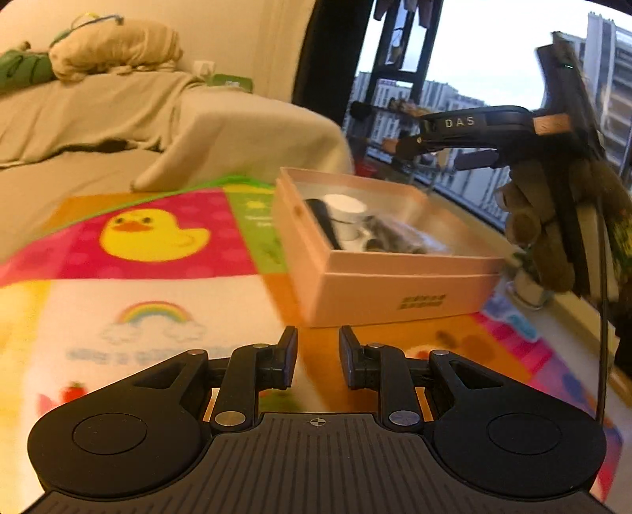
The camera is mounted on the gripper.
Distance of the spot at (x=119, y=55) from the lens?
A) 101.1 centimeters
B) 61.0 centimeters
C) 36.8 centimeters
B
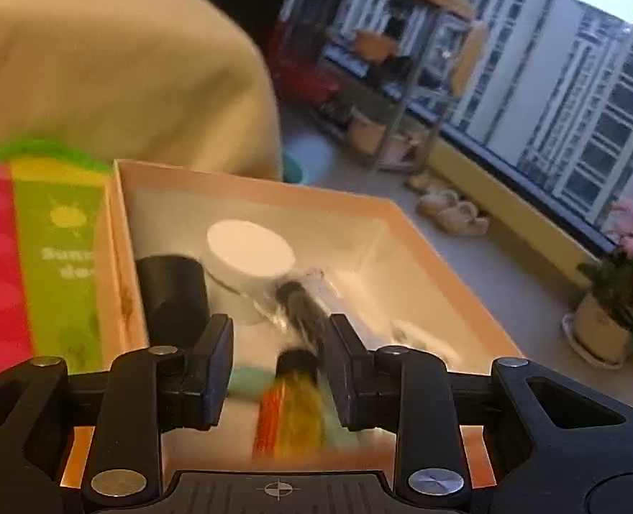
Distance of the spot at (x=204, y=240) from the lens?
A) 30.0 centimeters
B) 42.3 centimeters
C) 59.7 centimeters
A
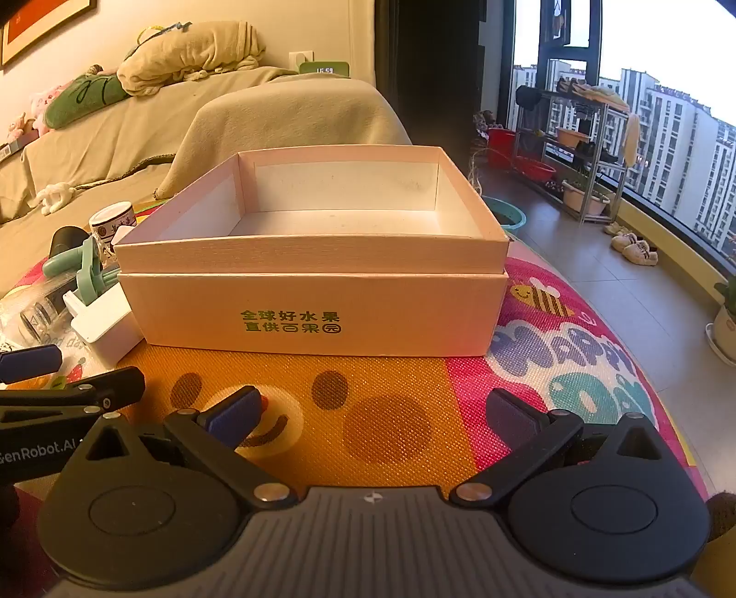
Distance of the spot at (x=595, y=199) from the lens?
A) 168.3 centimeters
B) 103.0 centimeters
A
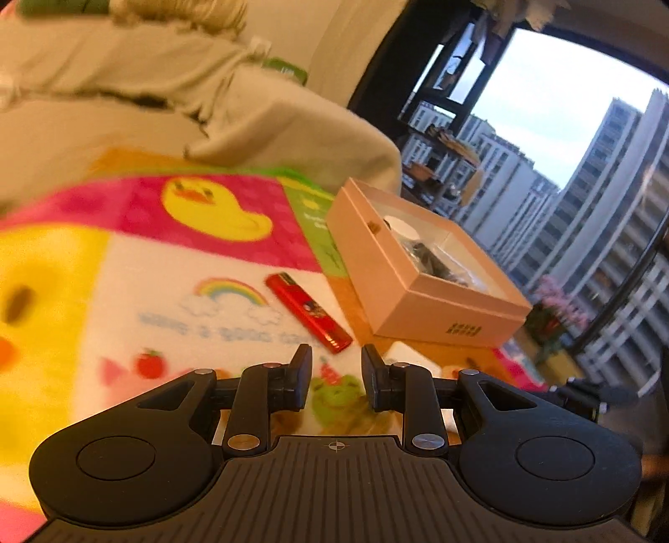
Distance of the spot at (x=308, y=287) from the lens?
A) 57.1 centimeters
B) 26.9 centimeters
B
